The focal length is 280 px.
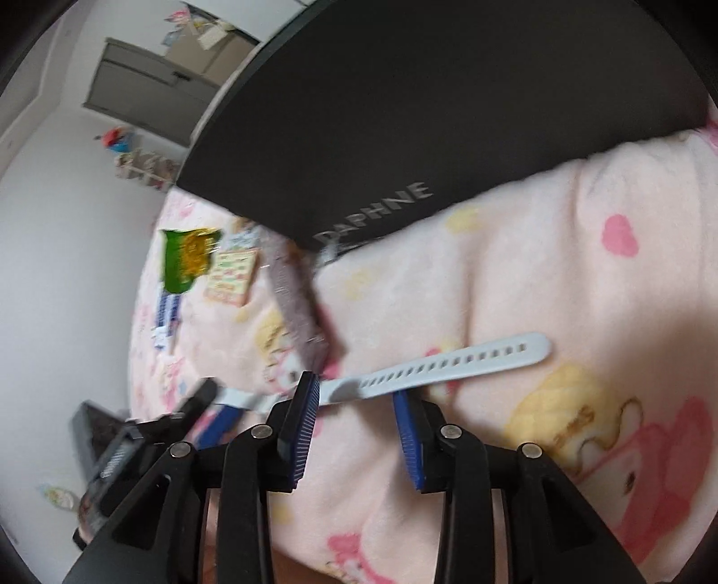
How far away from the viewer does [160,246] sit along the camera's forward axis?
0.625 meters

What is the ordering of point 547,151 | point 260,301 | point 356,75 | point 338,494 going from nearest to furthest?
point 356,75, point 547,151, point 338,494, point 260,301

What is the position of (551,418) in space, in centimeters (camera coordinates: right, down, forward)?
(6.7, 3.8, 7.1)

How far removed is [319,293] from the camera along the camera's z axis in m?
0.171

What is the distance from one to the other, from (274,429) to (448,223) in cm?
11.4

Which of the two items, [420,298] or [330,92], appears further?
[420,298]

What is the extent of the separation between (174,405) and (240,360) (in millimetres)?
181

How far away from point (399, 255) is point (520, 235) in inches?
2.46

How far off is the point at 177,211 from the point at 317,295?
2.098ft

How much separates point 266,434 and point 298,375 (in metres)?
0.093

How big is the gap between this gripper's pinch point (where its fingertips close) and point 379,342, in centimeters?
2.2

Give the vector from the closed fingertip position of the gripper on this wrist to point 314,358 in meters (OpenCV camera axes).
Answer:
(-0.023, -0.009, 0.017)

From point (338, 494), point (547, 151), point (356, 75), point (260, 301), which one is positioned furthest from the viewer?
point (260, 301)

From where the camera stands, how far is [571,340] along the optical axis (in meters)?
0.073

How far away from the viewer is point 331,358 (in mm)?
152

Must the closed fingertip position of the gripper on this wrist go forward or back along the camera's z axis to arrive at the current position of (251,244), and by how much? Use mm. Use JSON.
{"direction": "forward", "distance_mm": 118}

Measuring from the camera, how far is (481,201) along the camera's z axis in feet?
0.373

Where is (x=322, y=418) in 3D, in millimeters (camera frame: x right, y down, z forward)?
(-19, 64, 149)

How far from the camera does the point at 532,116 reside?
0.072m

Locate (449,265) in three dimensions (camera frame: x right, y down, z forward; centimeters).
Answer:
(4.1, -1.8, 11.6)

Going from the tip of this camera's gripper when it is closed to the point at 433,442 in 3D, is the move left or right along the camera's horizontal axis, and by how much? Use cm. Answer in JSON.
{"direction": "right", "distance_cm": 2.3}

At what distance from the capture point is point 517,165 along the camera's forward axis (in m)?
0.098

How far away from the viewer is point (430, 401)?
0.347 ft

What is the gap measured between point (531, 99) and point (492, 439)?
0.421ft

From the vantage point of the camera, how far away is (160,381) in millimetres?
347

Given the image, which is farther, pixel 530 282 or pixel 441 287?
pixel 441 287

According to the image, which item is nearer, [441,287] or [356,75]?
[356,75]
